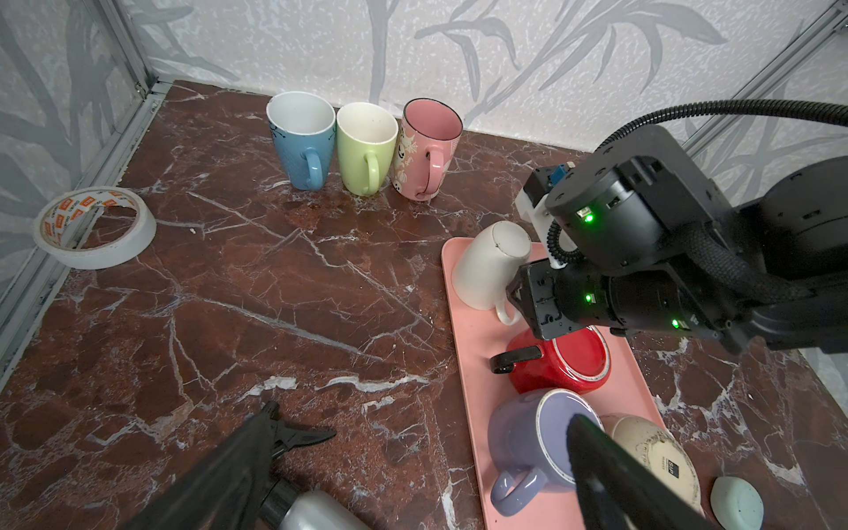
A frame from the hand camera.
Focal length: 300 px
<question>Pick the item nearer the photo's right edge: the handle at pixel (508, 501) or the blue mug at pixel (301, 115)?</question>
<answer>the handle</answer>
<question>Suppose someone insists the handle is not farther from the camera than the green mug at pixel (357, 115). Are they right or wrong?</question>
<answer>right</answer>
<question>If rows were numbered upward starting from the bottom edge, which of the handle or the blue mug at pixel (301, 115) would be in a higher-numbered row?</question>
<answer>the blue mug</answer>
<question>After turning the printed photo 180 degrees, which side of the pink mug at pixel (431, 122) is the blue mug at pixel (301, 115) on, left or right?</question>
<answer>right</answer>
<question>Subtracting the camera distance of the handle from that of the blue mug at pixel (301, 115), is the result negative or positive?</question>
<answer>positive</answer>
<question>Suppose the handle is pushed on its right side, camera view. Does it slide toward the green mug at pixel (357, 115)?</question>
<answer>yes</answer>
